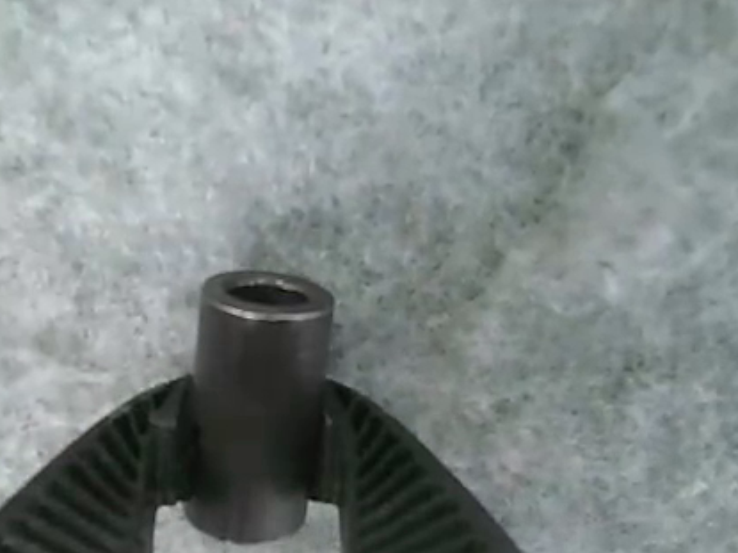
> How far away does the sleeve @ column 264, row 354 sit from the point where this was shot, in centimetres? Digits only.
10.6
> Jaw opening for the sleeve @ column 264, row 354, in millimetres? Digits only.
18
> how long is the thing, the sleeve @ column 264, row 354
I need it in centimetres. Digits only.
3.9
